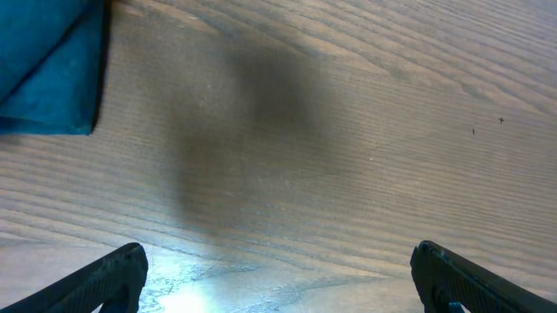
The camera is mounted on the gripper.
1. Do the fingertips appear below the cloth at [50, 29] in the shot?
Yes.
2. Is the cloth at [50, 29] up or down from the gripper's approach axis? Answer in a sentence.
It's up.
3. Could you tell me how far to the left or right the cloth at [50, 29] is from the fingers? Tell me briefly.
Close to 13.3 cm to the left.
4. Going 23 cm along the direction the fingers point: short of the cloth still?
no
